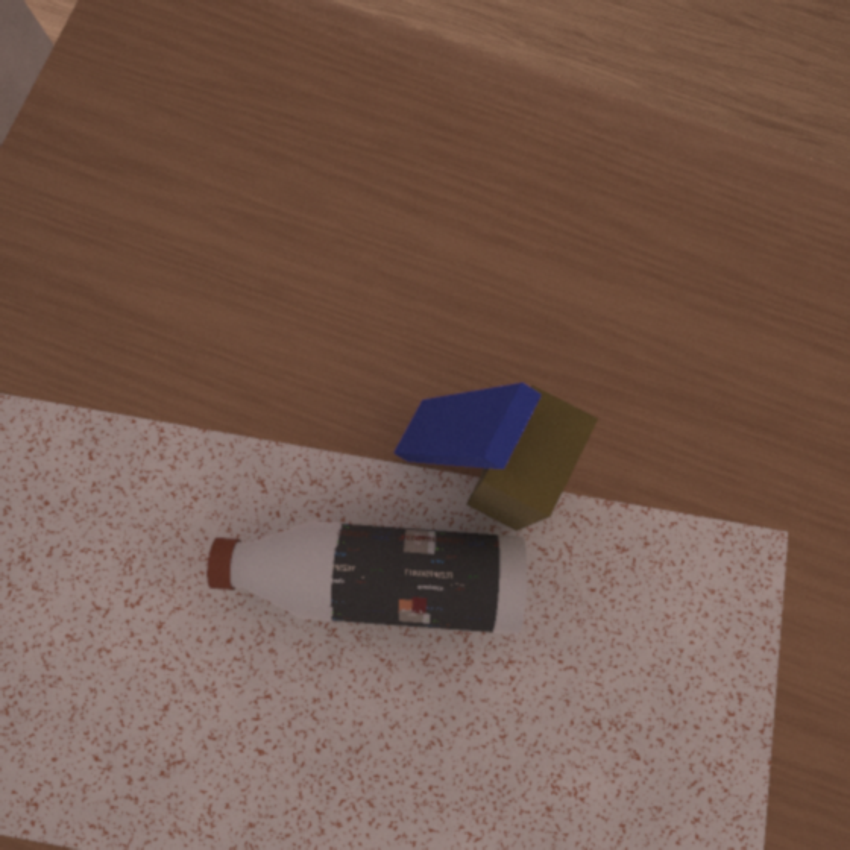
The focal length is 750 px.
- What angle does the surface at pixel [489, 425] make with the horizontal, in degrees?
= 69
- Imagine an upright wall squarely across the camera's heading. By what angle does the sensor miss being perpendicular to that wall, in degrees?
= 11
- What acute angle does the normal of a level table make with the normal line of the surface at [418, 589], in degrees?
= 14
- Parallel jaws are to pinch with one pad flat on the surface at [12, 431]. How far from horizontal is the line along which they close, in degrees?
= 90
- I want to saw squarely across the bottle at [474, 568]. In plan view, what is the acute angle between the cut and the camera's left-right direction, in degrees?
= 90
